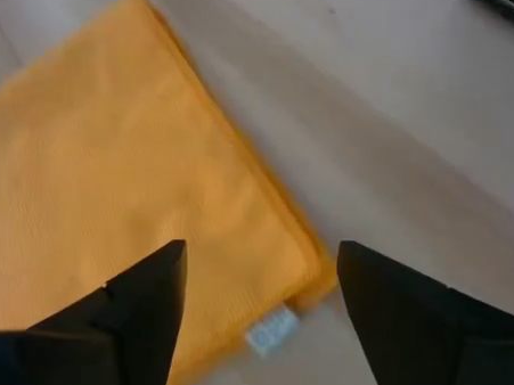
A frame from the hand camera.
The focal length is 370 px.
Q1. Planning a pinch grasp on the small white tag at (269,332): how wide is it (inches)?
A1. 0.5 in.

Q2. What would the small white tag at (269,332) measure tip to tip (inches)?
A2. 0.9 in.

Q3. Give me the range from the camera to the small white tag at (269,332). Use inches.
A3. 5.9 in.

